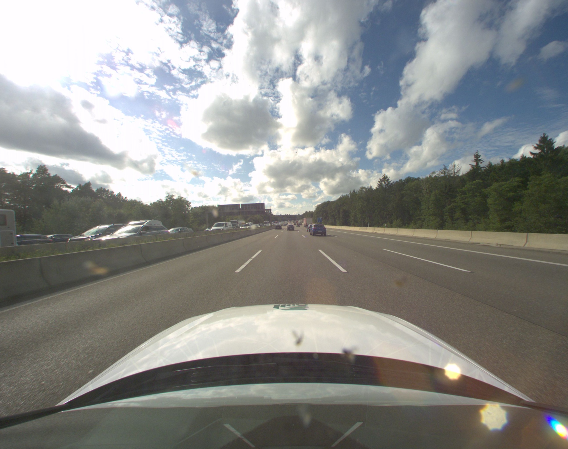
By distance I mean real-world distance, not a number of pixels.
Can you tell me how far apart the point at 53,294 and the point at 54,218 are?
38.7m

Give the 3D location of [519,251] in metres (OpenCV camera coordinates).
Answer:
(11.41, 1.36, 10.46)

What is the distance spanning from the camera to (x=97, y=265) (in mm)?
6791

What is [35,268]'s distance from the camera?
5.17 m

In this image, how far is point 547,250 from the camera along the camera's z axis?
10.1m

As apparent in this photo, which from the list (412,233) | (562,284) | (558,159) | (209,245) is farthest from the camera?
(558,159)

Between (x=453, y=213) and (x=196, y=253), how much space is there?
199ft

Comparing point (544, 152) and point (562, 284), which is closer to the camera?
point (562, 284)

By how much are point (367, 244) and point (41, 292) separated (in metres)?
15.0

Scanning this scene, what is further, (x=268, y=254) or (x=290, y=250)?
(x=290, y=250)

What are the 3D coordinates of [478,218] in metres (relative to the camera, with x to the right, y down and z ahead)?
(39.67, -0.92, 44.17)

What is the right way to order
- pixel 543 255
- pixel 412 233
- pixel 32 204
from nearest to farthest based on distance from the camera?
pixel 543 255
pixel 412 233
pixel 32 204

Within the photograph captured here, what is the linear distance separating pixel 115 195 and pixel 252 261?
3709 inches

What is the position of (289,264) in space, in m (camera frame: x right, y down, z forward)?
(0.05, 1.55, 8.15)

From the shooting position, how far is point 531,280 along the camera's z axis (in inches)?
214

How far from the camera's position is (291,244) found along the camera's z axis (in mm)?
16168

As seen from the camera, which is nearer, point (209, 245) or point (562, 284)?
point (562, 284)

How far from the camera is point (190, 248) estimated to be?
12.9 m

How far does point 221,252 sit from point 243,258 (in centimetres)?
260

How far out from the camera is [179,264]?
8.45m

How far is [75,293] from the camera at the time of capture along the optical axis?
4943mm

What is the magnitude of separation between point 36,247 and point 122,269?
7.20 feet

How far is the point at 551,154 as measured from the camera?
44033mm
